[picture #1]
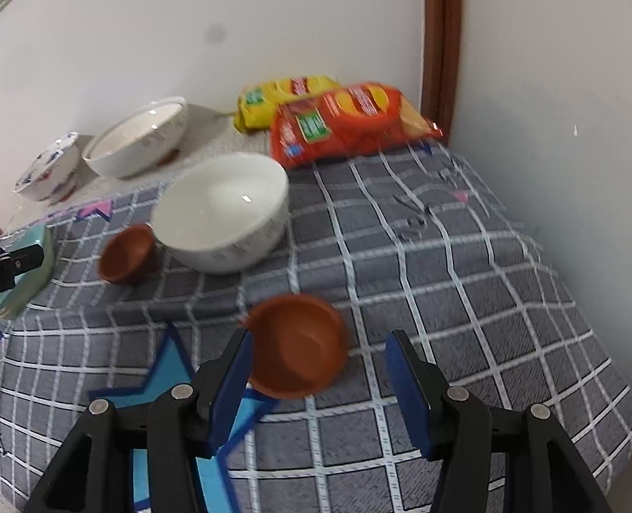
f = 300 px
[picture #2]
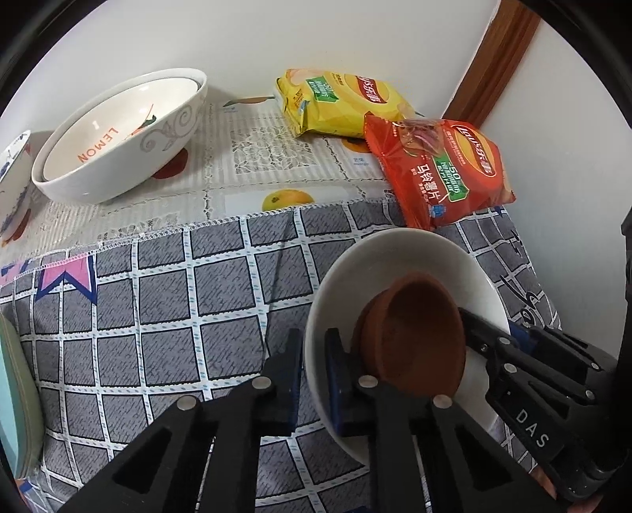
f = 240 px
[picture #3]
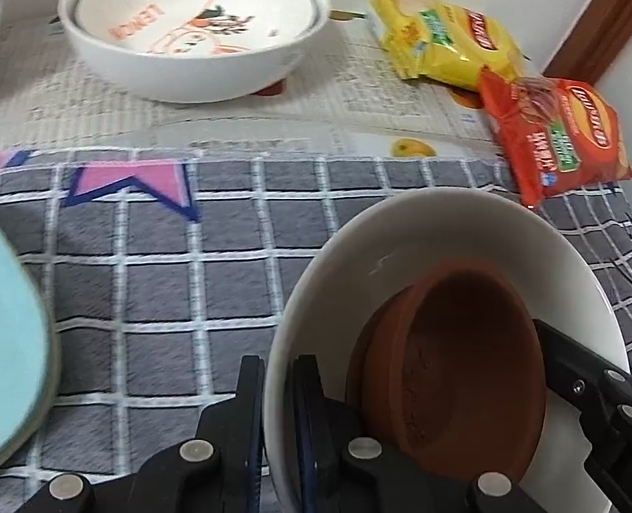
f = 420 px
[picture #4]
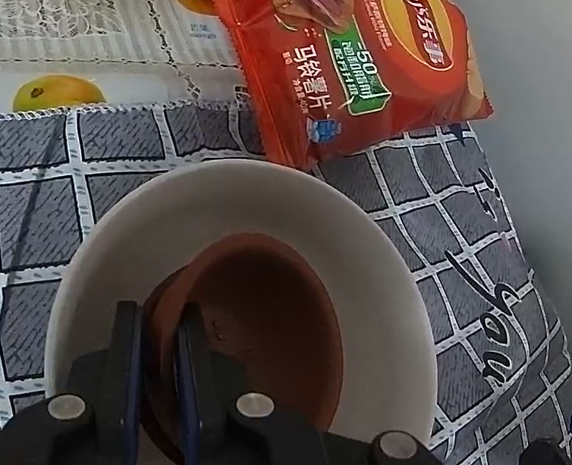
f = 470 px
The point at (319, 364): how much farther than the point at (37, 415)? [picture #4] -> From the camera, the point at (319, 364) is more distant than the point at (37, 415) by 3.1 inches.
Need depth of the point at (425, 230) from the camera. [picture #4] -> The depth at the point at (425, 230) is 10.4 inches.
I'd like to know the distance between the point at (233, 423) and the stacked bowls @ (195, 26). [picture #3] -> The point at (233, 423) and the stacked bowls @ (195, 26) sit about 13.1 inches from each other.
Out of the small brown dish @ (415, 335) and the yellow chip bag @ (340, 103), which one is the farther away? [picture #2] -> Measured from the camera, the farther of the small brown dish @ (415, 335) and the yellow chip bag @ (340, 103) is the yellow chip bag.
